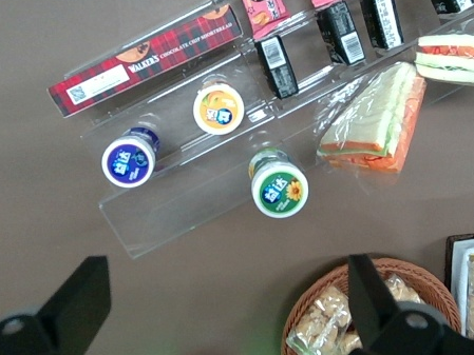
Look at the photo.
Operator: Looking at the sandwich @ (370, 137), how wide is it? A rough figure will do.
Robot: 7 cm.
Operator: Any idea how far the wicker snack basket @ (430, 288) is from the sandwich @ (370, 137)? A rough figure will do.
Robot: 40 cm.
Operator: Which of the sandwich @ (370, 137) and the wicker snack basket is at the greater distance from the camera?
Robot: The wicker snack basket.
